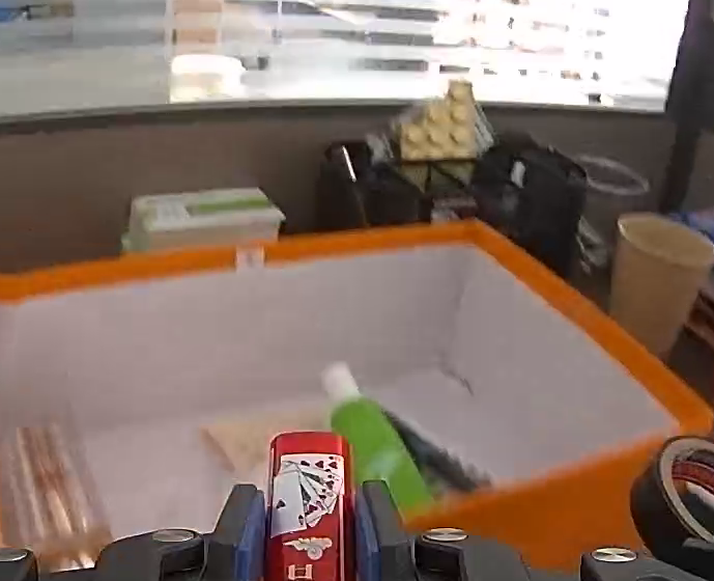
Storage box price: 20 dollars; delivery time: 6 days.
Operator: Using depth, how far is the spot at x=67, y=176 from the spot at x=193, y=55, in millimeters? Roughly is fine. Spell it out.
Robot: one hundred seventeen millimetres
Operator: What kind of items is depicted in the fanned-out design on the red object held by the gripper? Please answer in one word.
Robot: Cards
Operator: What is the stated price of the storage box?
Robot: 20 dollars
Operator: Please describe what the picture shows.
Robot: A gripper holds a red object decorated with playing cards in front of a white-lined box with an orange rim, which contains a green bottle with a white cap and other items, while a paper cup and assorted objects stand around it near a window with blinds.
Operator: What depth would a depth sensor at the camera report for the red lighter located at x=308, y=574, in millimeters? Roughly is fine. Spell it out.
Robot: one hundred fourteen millimetres
